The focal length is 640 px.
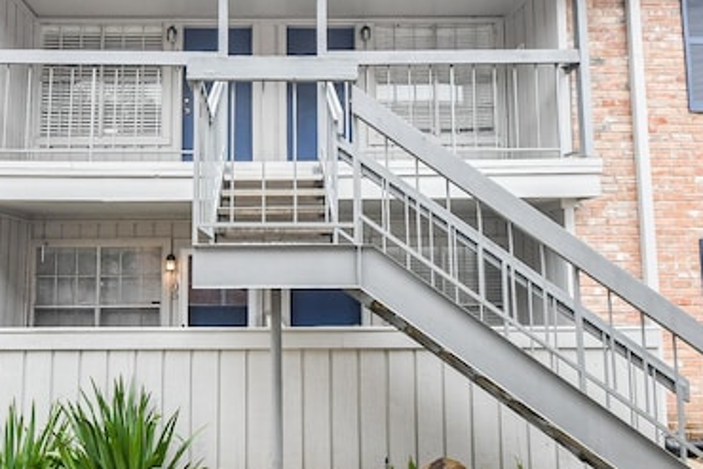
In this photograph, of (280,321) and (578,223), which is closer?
(280,321)

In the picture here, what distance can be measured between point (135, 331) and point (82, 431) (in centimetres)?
100

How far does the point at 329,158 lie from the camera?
171 inches

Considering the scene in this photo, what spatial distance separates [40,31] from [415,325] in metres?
6.41

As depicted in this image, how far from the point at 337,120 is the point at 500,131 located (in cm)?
418

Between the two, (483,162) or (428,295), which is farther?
(483,162)

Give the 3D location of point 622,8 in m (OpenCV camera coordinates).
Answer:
(2.84, -2.41, 7.09)

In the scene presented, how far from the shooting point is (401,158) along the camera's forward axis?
6.87 m

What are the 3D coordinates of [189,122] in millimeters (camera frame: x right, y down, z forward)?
(-1975, -1357, 7549)

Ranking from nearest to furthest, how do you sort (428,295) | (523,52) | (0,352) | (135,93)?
(428,295)
(0,352)
(523,52)
(135,93)

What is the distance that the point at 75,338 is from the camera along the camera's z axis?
4822 mm

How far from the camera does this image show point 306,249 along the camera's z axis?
380cm

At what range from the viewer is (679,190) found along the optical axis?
703 cm

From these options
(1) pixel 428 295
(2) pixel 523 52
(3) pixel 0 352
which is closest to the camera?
(1) pixel 428 295

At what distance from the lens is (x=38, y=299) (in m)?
7.45

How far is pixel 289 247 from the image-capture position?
3778mm

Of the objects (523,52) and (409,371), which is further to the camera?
(523,52)

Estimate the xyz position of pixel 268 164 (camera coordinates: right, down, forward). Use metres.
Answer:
(-0.86, -0.73, 6.53)

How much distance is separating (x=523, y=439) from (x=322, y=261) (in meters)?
2.44

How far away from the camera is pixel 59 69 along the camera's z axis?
24.4ft

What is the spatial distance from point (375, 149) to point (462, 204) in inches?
48.2

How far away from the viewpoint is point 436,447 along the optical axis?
16.6 ft

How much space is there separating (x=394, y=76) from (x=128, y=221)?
3702 millimetres
